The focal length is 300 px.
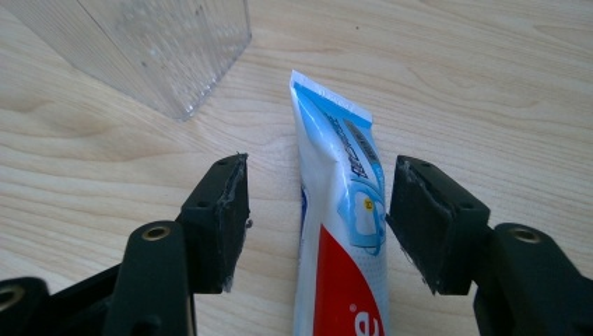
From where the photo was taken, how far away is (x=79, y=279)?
5.87 inches

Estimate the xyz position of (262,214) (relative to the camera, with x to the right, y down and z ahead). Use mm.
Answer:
(-17, 24, 158)

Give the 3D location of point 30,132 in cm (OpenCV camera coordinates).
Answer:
(-16.1, -2.2, 18.3)

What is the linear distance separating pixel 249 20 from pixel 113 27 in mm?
113

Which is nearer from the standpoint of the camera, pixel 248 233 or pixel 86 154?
pixel 248 233

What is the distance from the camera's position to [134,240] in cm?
6.7

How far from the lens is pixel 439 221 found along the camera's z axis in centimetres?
7.8

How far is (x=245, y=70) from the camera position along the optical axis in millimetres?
194

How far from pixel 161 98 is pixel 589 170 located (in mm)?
230

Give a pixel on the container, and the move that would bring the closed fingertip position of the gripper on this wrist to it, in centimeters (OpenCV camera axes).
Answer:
[150,48], offset (-7.3, -6.2, 2.1)

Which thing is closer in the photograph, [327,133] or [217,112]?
[327,133]

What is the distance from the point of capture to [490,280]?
6.8cm

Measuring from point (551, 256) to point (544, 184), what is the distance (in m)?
0.12

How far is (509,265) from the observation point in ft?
0.20

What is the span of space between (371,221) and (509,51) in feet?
0.53

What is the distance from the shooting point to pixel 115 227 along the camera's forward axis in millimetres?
158

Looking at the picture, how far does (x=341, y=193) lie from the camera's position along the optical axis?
0.385 feet

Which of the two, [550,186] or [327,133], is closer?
[327,133]
